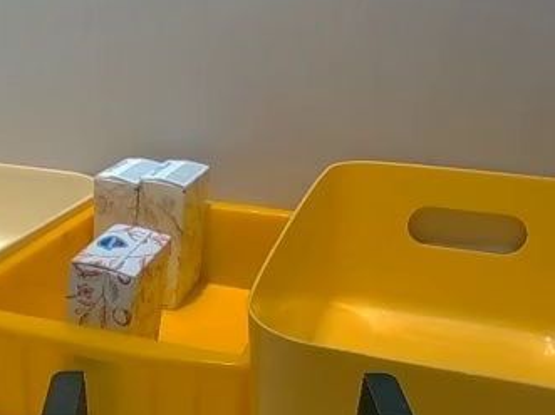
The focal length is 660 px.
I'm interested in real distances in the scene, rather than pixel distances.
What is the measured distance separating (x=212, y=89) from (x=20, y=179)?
0.653 ft

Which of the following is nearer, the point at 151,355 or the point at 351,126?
the point at 151,355

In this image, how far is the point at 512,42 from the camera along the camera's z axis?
467mm

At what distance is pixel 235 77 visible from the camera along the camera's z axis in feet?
1.69

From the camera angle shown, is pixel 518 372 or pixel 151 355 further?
pixel 518 372

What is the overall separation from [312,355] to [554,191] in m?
0.32

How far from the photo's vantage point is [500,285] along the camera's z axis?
1.650ft

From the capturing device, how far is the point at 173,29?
51.4cm

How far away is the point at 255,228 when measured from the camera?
0.53 m

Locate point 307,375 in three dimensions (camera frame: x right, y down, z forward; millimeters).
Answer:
(10, 59, 230)

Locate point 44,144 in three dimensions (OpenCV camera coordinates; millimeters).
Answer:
(-206, -56, 567)

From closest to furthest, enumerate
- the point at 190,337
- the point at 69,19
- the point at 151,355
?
the point at 151,355
the point at 190,337
the point at 69,19

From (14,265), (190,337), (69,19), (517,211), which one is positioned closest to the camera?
(14,265)

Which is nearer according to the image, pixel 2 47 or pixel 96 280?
pixel 96 280

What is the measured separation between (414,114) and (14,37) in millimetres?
332

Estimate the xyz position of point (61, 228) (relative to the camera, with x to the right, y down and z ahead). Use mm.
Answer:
(-153, 15, 452)

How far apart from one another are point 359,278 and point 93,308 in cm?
25.3

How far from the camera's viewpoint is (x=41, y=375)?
32.7 cm

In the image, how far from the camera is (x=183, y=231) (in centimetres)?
47.3

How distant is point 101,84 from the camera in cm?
54.0

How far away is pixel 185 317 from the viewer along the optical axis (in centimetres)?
48.8

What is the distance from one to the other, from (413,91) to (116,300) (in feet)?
0.91

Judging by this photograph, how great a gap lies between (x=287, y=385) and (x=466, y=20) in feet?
1.06
